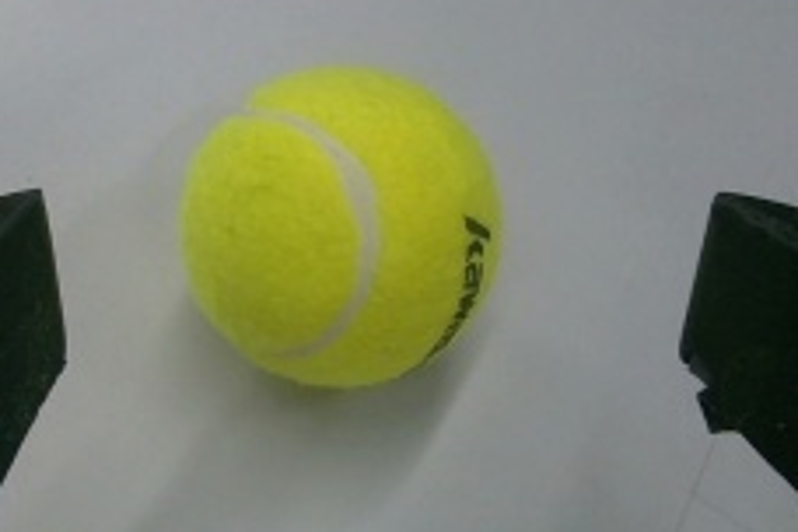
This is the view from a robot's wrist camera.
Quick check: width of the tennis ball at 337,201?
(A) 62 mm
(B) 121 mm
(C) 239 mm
(A)

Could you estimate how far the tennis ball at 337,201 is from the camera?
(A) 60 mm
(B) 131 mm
(B)

